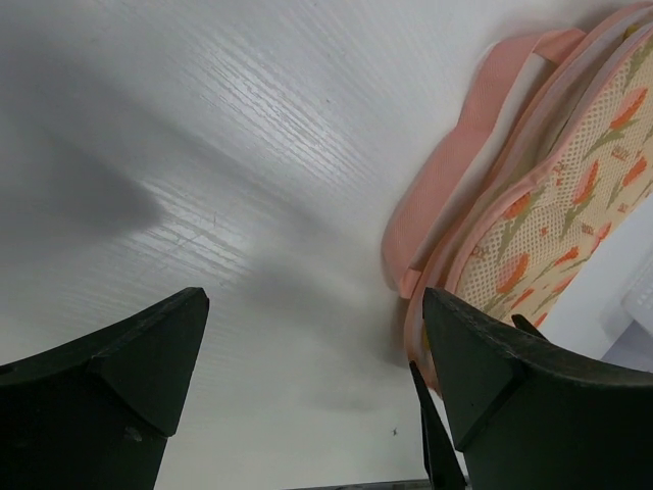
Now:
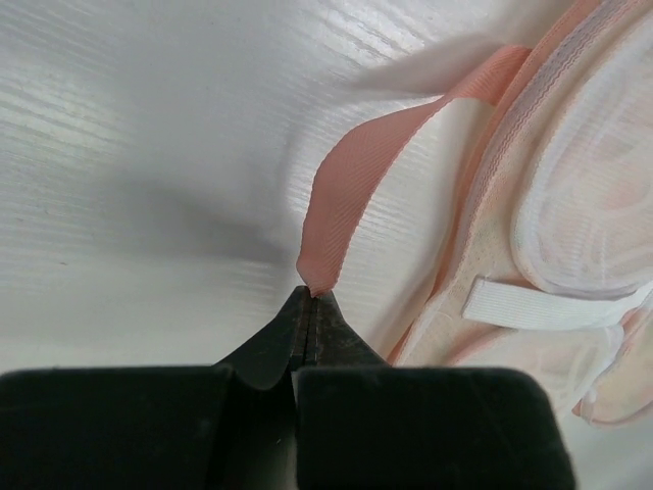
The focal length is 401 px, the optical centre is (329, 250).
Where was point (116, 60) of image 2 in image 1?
out of view
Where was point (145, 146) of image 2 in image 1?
[409, 45]
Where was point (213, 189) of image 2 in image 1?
[421, 89]
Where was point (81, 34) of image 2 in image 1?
out of view
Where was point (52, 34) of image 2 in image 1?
out of view
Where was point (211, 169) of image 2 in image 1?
[427, 76]
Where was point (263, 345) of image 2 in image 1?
on the gripper
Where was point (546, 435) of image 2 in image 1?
on the gripper
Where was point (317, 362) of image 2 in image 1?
on the gripper
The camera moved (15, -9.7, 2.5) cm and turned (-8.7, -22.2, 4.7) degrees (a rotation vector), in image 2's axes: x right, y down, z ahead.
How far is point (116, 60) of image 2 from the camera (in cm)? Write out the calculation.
Same point in image 1: out of view, so can't triangulate
Estimated depth: about 10.6 cm
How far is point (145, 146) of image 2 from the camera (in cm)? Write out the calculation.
Same point in image 1: (409, 45)
Lens distortion: small
With the camera's turn undone = (409, 45) rotated by (8.7, 22.2, -4.7) degrees = (588, -102)
Disparity in x = 588 - 145 = 443 px
Pixels from centre = 588 - 329 = 259 px
Depth = (focal length * move right - pixels from centre * move ahead) / disparity = (401 * 15 - 259 * 2.5) / 443 = (6015 - 647.5) / 443 = 5367.5 / 443 = 12.1 cm
